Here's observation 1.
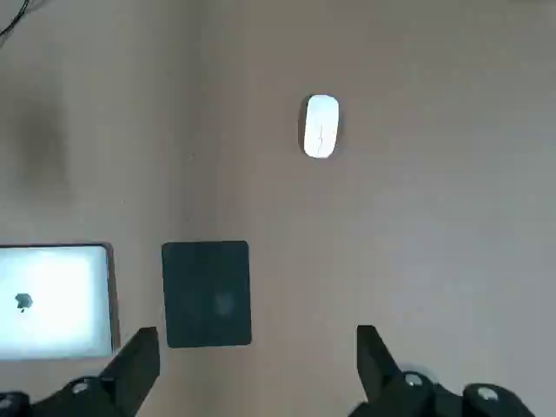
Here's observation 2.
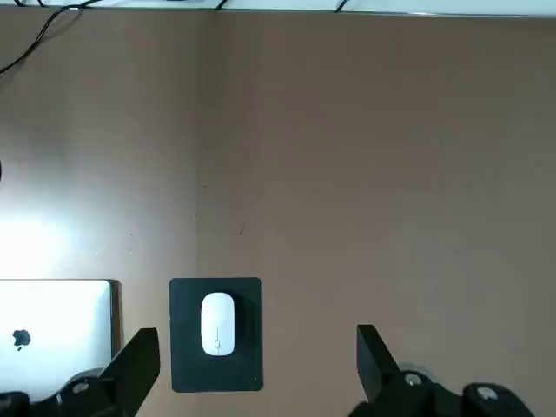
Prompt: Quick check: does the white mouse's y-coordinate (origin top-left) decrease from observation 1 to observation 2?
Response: no

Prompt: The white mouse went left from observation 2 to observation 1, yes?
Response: no

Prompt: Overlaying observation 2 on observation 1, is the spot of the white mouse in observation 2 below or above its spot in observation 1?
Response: below

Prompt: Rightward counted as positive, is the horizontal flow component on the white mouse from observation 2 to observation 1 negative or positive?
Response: positive

